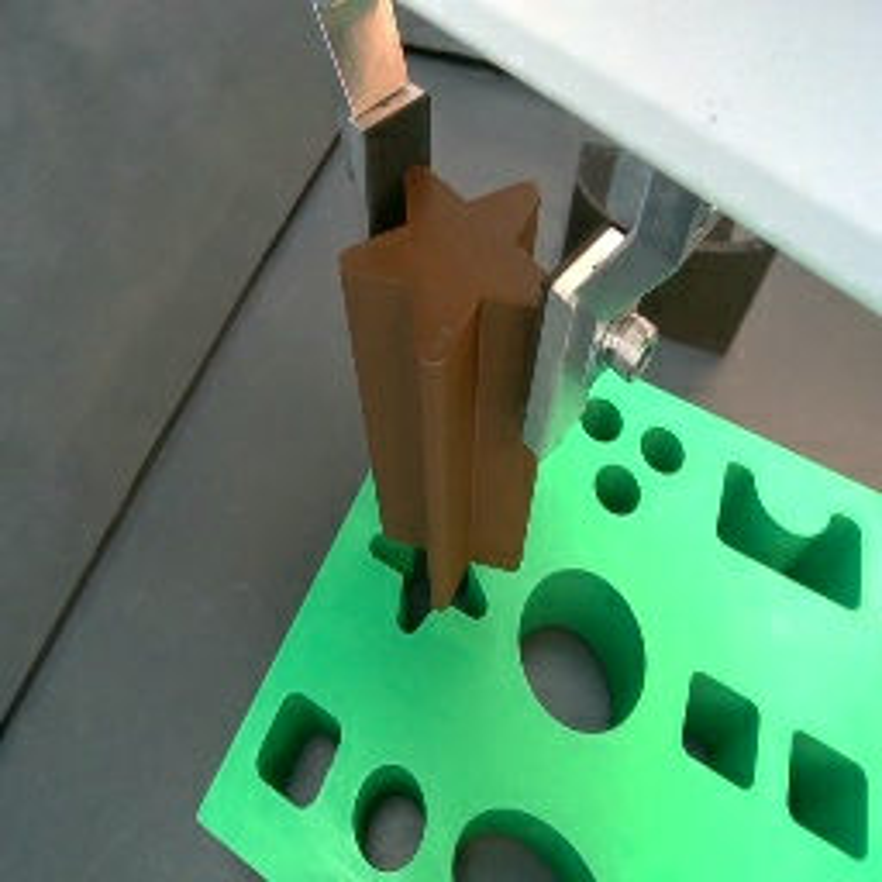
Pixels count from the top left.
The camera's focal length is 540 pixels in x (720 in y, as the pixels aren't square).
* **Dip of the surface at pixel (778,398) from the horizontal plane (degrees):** 0 deg
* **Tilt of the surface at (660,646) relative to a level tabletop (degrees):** 0 deg
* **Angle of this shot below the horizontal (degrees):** 54 deg
